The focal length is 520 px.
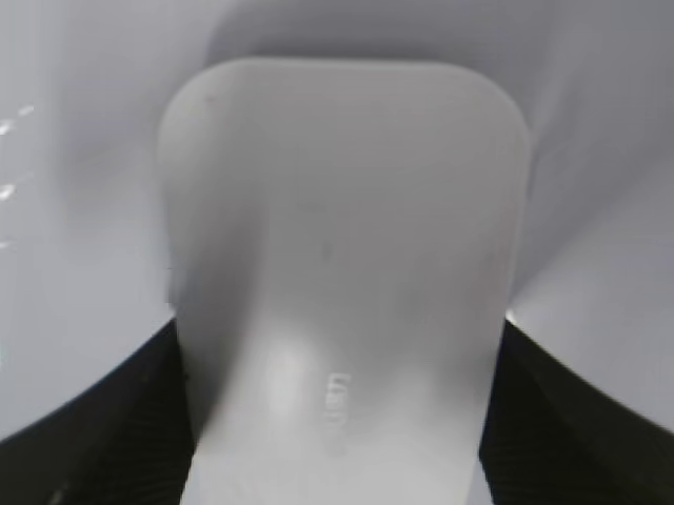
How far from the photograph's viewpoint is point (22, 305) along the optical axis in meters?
0.144

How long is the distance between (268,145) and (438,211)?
3.6cm

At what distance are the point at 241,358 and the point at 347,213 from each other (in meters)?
0.038

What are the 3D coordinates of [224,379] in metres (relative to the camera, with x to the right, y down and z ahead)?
(-0.024, 0.031, 0.111)

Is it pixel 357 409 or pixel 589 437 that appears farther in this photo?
pixel 357 409

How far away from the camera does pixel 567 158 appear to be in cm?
11.5

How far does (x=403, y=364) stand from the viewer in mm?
110

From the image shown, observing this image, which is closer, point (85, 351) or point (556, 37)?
point (556, 37)

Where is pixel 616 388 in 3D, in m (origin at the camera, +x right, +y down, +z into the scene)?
(0.078, 0.044, 0.148)

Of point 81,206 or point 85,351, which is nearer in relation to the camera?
point 81,206

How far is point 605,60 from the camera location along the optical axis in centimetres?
10.4

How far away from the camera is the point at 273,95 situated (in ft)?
0.318

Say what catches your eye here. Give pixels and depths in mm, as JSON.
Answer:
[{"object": "eraser", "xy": [343, 284], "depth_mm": 105}]

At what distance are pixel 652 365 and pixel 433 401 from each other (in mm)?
71

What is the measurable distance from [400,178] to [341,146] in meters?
0.013

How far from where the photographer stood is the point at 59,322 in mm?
146

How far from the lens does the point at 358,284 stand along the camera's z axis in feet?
0.344

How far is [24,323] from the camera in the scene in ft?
0.483
